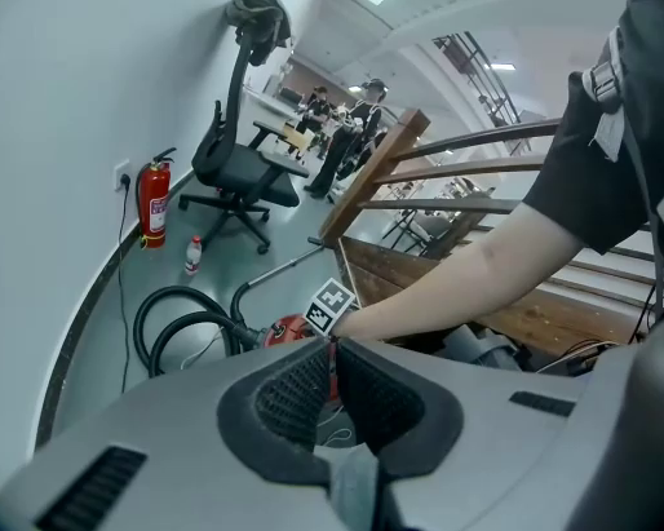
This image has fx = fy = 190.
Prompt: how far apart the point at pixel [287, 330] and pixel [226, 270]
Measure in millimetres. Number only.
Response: 679

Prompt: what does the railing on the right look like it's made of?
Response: it looks like it's made of wood.

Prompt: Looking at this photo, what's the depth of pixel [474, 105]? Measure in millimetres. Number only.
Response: 2353

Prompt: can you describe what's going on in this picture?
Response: someone's bare arm is reaching down past a wooden railing toward something red with a black hose, with a dark gripper in the foreground. an office chair, a fire extinguisher and a small bottle are over by the wall. a couple of people in dark clothes are standing further back in the room.

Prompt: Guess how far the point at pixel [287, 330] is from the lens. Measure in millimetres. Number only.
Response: 560

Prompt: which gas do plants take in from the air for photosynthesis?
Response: carbon dioxide

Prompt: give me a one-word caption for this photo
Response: workspace

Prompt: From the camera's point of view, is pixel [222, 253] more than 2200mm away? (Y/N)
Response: N.

